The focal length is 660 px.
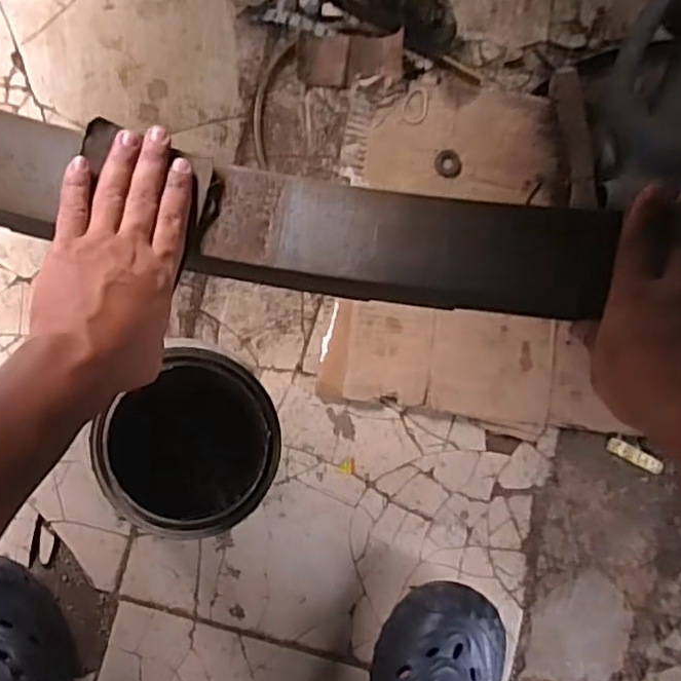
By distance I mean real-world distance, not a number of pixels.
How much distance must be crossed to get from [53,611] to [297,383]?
1.111 ft

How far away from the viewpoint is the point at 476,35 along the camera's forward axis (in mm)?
809

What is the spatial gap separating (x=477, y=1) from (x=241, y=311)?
0.41 meters

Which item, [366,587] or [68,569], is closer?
[68,569]

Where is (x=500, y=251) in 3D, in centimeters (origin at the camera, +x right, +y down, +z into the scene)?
(9.5, -5.2, 47.6)

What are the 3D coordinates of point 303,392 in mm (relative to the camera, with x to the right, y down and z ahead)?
(-43, 58, 697)

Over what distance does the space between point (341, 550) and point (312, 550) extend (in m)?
0.03

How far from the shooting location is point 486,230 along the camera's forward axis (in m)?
0.47

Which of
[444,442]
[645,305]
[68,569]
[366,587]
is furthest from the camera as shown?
[444,442]

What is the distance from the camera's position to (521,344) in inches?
30.23

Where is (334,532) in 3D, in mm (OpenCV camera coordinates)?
(-9, 199, 672)

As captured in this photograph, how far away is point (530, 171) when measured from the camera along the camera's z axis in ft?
2.63

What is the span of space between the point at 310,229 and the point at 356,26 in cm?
40.9

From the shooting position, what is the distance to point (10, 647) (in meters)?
0.52

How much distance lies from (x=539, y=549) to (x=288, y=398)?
30.5 centimetres

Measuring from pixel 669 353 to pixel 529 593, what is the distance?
0.42m

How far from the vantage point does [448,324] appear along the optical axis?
74.5cm

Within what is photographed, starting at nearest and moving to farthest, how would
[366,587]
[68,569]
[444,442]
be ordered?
[68,569] → [366,587] → [444,442]

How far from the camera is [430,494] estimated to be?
71.3 cm

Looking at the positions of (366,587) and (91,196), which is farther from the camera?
(366,587)

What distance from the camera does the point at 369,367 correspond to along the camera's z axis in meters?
0.71

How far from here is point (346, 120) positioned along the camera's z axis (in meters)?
0.75

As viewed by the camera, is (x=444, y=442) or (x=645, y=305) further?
(x=444, y=442)
